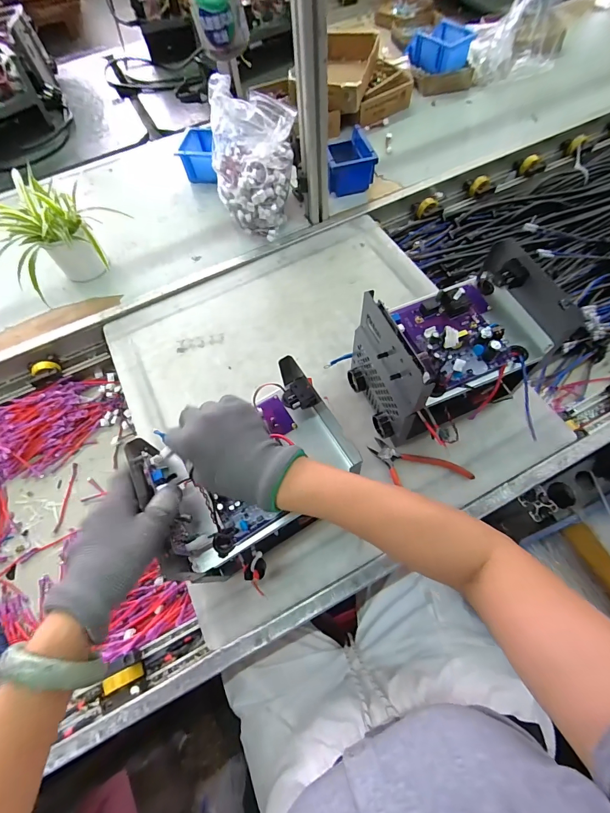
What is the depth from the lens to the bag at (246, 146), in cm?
72.4
